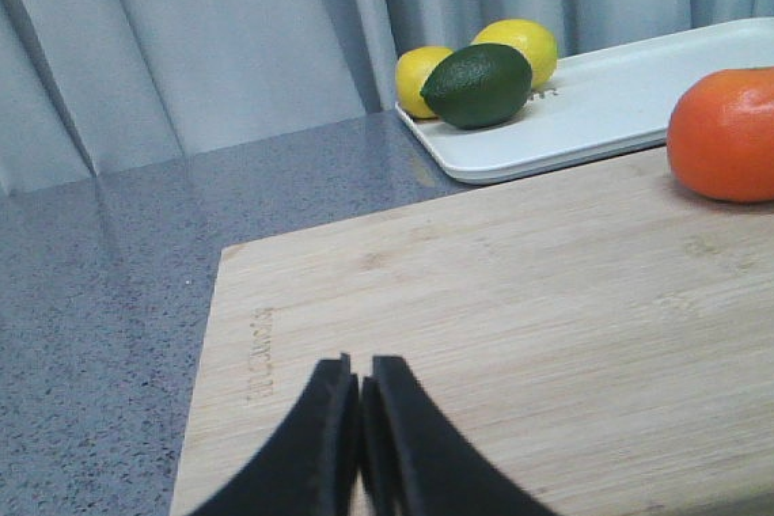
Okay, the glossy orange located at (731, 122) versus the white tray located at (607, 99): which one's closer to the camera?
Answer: the glossy orange
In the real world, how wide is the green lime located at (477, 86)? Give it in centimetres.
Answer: 7.4 cm
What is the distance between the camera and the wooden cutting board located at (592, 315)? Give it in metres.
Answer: 0.244 m
